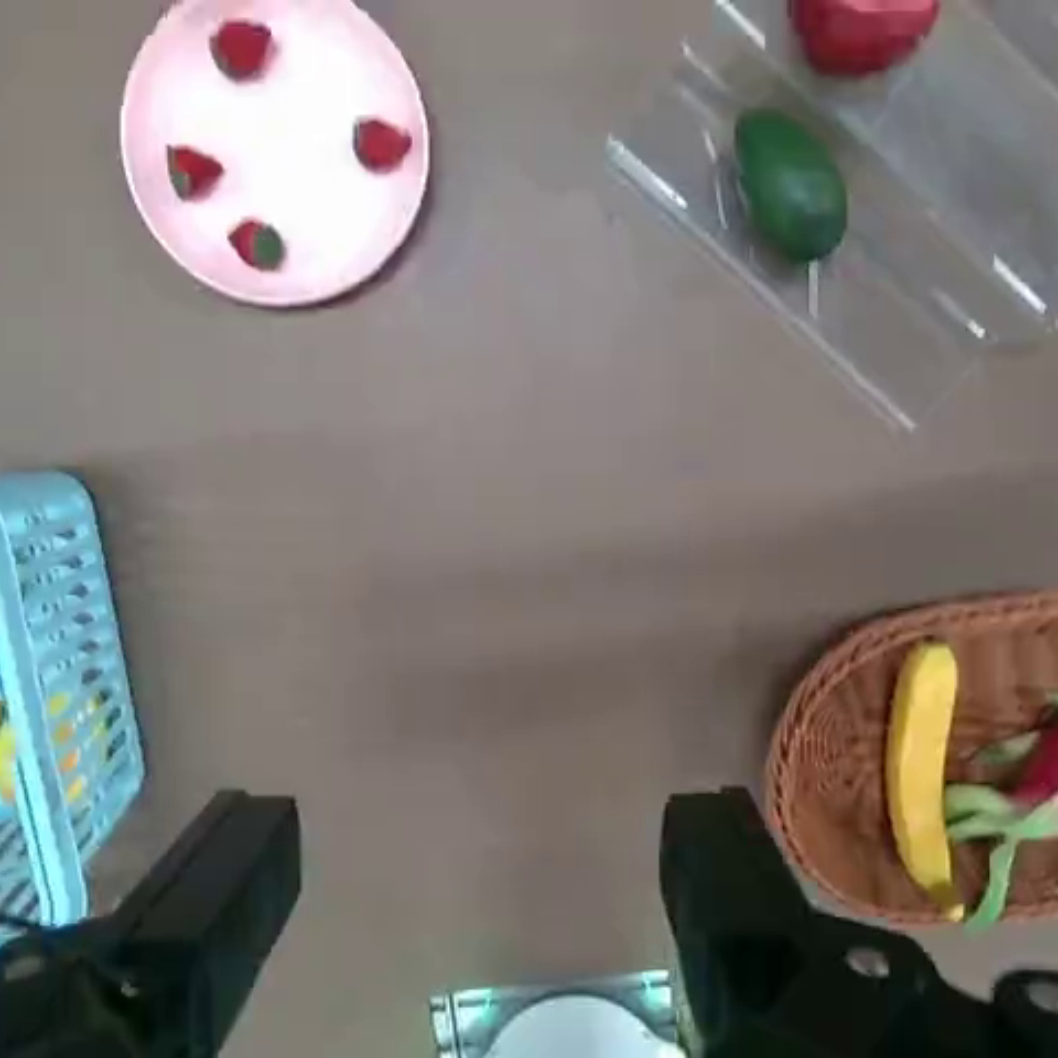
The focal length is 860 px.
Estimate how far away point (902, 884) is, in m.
0.642
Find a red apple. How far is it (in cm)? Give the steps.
Location: (851, 38)
Edges: (801, 38), (922, 38)
Apparent size = 922 - 801 = 121 px
Actual size ~ 5.8 cm
Distance = focal length * actual size / apparent size = 860 * 5.8 / 121 = 41.2 cm
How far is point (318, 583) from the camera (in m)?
0.627
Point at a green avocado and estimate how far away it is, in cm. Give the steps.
Location: (787, 175)
Edges: (772, 111), (812, 258)
Apparent size = sqrt((812 - 772)**2 + (258 - 111)**2) = 152 px
Actual size ~ 8.9 cm
Distance = focal length * actual size / apparent size = 860 * 8.9 / 152 = 50.4 cm
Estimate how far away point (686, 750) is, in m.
0.659
